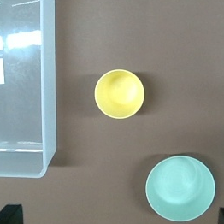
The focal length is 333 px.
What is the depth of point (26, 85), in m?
0.594
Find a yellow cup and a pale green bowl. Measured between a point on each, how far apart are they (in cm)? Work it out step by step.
Yellow cup: at (119, 93), depth ≈ 59.4 cm
Pale green bowl: at (179, 187), depth ≈ 61.8 cm
Offset across the image ≈ 20.7 cm
Depth offset = 61.8 − 59.4 = 2.4 cm
Distance = √(offset across the image² + depth offset²) = √(20.7² + 2.4²) = 20.8 cm
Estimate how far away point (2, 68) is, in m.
0.590
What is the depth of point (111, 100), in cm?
59.0
